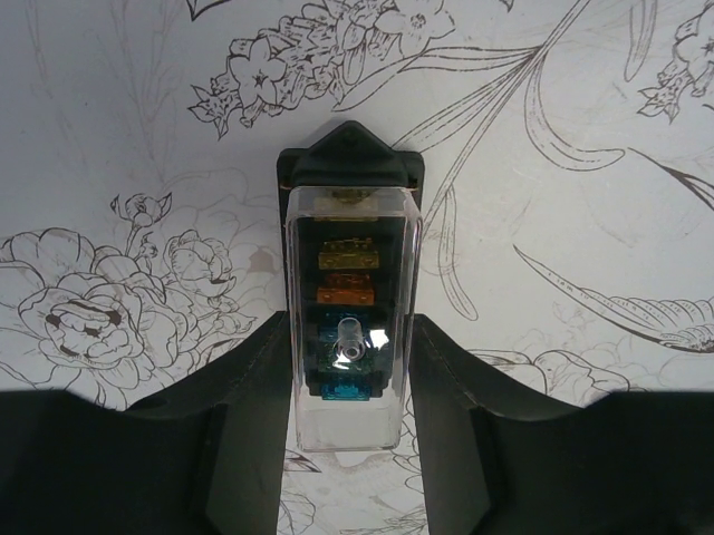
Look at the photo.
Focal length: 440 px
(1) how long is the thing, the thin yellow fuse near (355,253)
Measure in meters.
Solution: 0.018 m
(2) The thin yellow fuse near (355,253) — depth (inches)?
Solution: 5.4 in
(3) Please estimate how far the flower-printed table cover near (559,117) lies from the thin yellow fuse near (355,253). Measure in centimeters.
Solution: 8.7 cm
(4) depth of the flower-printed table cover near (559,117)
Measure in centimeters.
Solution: 15.1 cm
